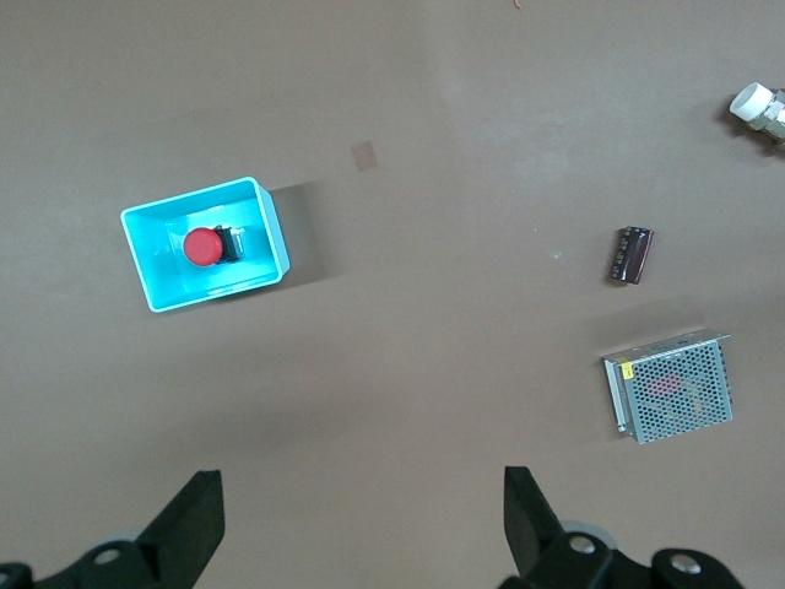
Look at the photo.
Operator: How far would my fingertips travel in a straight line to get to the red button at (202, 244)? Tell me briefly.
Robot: Estimated at 37.5 centimeters.
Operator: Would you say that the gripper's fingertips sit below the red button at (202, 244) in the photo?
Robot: Yes.
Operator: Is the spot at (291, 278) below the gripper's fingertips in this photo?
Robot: No.
